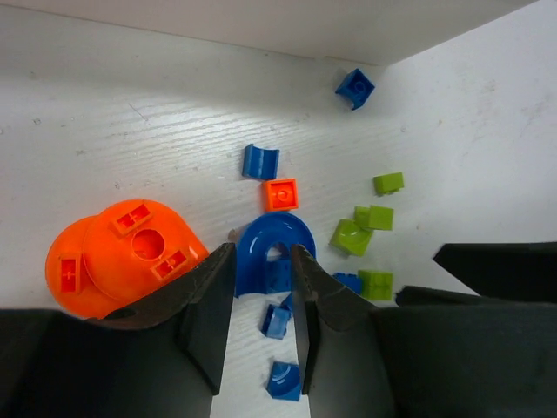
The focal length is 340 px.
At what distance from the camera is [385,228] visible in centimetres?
18.9

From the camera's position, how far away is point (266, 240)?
16.5 centimetres

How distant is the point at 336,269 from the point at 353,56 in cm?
12.1

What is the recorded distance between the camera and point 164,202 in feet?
0.526

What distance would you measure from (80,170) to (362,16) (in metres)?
0.139

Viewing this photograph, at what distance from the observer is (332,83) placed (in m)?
0.194

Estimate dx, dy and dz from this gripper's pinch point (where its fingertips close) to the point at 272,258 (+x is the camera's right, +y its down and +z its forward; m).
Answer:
(0.002, 0.006, 0.025)

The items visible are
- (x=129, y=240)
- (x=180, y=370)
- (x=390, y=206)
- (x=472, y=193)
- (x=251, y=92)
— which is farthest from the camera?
(x=472, y=193)

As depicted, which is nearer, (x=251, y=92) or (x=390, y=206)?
(x=251, y=92)

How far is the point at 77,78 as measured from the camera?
147mm

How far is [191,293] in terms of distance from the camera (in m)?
0.089

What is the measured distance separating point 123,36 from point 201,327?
0.454ft

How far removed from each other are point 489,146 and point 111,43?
0.805 feet

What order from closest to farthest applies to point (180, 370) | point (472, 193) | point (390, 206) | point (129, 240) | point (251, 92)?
point (180, 370) → point (129, 240) → point (251, 92) → point (390, 206) → point (472, 193)

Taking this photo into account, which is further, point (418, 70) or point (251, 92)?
point (418, 70)

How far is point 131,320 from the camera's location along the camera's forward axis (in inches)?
2.67

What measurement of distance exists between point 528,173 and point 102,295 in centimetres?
29.7

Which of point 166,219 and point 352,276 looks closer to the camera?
point 166,219

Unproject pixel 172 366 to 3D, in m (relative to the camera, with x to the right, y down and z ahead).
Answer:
(-0.020, 0.029, 0.064)

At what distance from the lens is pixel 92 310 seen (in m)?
0.145

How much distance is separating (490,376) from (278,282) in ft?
0.469

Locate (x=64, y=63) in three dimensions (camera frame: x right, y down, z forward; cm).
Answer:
(-9.3, -6.5, 14.5)

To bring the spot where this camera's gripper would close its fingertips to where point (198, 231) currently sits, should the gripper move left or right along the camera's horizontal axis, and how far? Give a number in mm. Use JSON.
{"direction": "left", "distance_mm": 34}

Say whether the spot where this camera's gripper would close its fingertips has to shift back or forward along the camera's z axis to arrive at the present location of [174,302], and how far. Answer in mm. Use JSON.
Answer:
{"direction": "back", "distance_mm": 66}

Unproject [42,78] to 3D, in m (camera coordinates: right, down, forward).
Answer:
(-0.100, -0.057, 0.142)

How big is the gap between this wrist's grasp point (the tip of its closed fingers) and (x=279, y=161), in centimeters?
5.5

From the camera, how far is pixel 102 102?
0.150 meters
